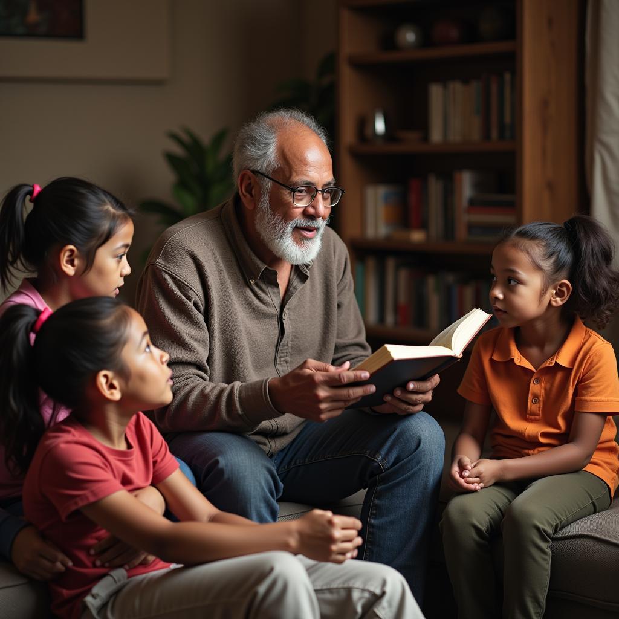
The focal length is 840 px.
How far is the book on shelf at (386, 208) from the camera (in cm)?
345.1
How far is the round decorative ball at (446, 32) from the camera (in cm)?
311.7
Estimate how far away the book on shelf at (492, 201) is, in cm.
313.5
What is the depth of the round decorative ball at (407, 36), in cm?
324.4
